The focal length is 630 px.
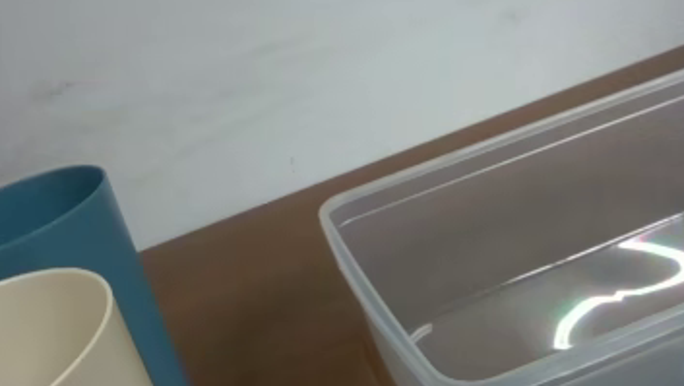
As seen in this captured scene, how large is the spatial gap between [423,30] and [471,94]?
0.09 m

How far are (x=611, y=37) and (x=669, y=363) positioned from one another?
572mm

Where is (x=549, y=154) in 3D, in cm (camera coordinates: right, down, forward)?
(12.6, -2.3, 38.7)

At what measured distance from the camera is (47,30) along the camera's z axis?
55.1cm

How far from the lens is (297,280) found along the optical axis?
0.50m

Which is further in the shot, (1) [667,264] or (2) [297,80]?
(2) [297,80]

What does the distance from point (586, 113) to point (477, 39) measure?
31.5 centimetres

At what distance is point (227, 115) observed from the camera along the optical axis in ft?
2.04

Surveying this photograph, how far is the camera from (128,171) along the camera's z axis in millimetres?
610

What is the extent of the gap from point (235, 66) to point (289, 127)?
81 mm

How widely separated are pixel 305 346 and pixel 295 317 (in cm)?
3.8

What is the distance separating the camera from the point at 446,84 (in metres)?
0.69

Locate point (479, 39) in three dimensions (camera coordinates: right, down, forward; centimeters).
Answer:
(14.4, -16.0, 68.0)

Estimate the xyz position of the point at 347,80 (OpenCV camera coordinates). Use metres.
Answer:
(0.005, -0.113, 0.650)

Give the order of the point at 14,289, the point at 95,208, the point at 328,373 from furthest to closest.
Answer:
the point at 328,373 → the point at 95,208 → the point at 14,289

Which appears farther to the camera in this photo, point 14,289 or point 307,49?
point 307,49

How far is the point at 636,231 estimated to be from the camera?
428 mm

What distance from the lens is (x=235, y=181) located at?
2.123 ft

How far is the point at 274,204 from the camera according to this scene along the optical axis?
25.59 inches

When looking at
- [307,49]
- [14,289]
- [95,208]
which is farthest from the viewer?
[307,49]

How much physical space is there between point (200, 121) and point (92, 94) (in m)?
0.10

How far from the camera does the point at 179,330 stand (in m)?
0.48

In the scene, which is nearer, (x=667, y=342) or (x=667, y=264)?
(x=667, y=342)
